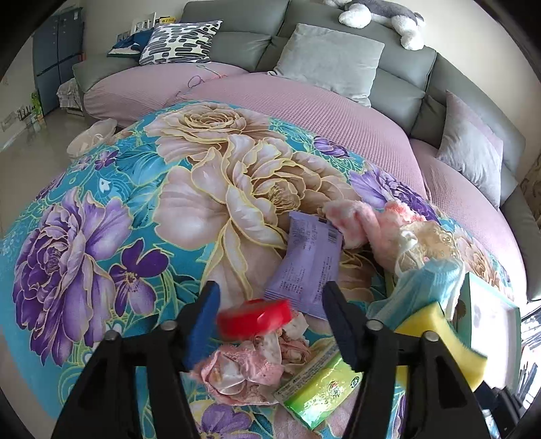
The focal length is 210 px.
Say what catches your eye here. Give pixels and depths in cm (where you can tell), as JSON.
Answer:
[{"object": "purple flat packet", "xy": [307, 260], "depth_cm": 18.0}, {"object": "green tissue pack", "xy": [318, 388], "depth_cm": 10.8}, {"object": "crumpled pink lace cloth", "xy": [250, 368]}]

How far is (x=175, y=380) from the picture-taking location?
0.046m

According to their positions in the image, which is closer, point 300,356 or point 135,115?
point 300,356

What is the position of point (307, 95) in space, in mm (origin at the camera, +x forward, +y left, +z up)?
(512, -112, 409)

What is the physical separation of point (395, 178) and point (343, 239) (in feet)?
0.837

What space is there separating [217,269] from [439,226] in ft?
0.775

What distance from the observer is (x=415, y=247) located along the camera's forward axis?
165 mm

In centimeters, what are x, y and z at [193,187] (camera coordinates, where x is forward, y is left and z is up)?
(22.5, 8.8, 5.2)

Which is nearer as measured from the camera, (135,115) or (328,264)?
(328,264)

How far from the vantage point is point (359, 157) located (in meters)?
0.356

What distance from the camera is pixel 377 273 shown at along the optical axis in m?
0.207

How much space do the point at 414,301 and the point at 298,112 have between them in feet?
1.474

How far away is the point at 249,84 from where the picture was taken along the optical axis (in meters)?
0.504

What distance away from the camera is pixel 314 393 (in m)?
0.106

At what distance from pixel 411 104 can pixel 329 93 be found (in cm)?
43.3

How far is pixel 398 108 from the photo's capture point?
648 millimetres

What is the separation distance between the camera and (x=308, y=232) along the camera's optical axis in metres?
0.196

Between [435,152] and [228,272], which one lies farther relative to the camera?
[435,152]
